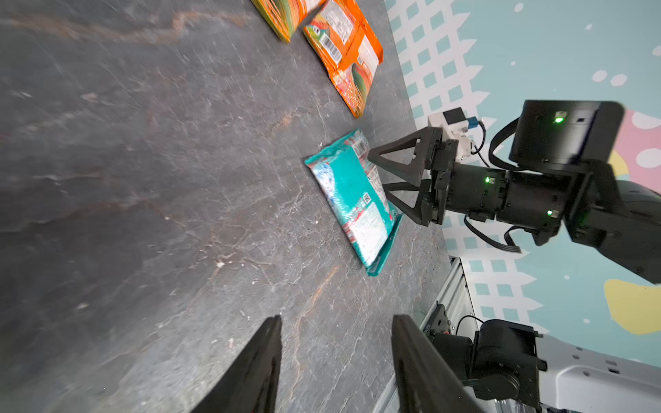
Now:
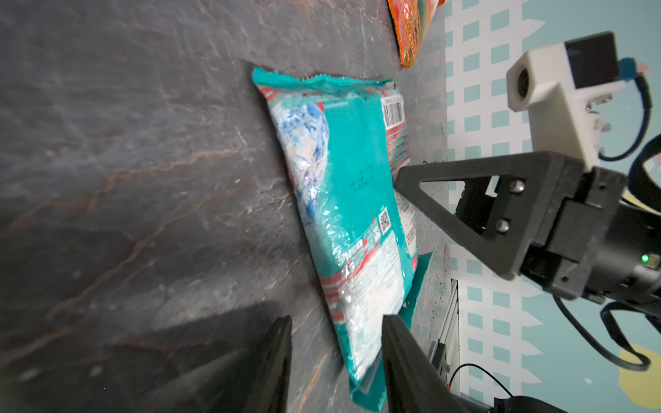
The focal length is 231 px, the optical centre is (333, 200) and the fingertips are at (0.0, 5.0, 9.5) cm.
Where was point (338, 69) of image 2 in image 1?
[307, 143]
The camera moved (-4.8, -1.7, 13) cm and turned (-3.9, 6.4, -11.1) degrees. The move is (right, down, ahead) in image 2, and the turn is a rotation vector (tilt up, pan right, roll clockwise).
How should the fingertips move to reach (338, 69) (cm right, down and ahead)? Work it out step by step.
Same point in image 1: (307, 143)
Lens distortion: small
With the camera's turn undone = (307, 143) rotated by (3.9, -6.4, 11.1) degrees = (293, 118)
Disparity in y = 118 - 69 = 49 px
Pixels from centre = 118 - 200 = -82 px
Depth = (focal length * move down - pixels from centre * move ahead) / disparity = (231 * (-1.7) - (-82) * 13) / 49 = (-392.7 - (-1066)) / 49 = 673.3 / 49 = 13.7 cm
Right of the camera ≈ 0.3 cm
Down from the camera ≈ -7.2 cm
Offset = (right, down, depth) - fingertips = (0.3, -7.2, 13.7) - (0.0, 5.0, 9.5) = (0.3, -12.2, 4.2) cm
Between the fingers? no
